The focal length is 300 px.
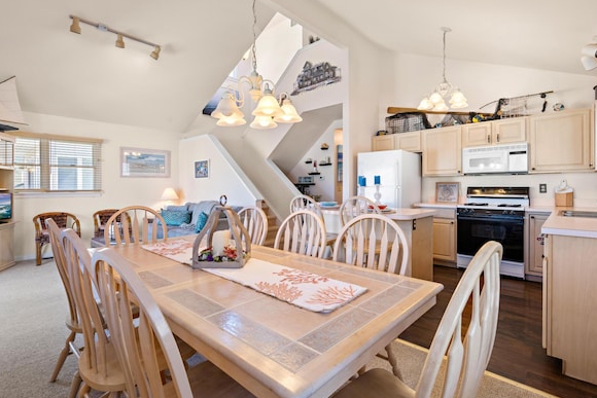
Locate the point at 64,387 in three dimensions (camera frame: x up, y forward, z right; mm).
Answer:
(-1089, 1710, -1353)

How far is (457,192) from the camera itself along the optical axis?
4568 mm

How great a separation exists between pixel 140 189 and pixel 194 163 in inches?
46.5

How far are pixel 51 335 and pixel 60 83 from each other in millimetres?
4050

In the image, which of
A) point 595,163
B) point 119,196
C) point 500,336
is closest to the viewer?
point 500,336

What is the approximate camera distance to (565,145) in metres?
3.54

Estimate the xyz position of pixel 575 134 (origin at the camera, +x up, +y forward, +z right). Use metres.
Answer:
(0.73, 3.47, 3.15)

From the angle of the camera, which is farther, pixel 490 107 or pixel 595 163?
pixel 490 107

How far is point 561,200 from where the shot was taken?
12.2 ft

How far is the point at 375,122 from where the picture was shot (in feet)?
17.0

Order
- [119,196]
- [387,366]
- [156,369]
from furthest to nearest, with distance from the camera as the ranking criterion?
[119,196], [387,366], [156,369]

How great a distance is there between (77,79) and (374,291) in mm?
5556

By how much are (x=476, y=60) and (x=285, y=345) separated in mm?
4967

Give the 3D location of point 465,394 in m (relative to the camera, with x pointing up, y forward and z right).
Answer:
(-0.43, 0.66, 0.37)

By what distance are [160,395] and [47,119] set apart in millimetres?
6035

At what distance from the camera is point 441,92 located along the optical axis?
3710 millimetres

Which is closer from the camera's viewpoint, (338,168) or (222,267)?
(222,267)

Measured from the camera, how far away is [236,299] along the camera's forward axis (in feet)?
3.62

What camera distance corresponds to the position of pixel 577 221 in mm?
2016

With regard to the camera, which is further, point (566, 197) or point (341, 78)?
point (341, 78)

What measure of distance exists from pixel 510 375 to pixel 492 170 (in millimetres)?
2901

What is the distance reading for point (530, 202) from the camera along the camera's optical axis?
3.98m

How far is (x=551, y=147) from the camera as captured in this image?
364 centimetres
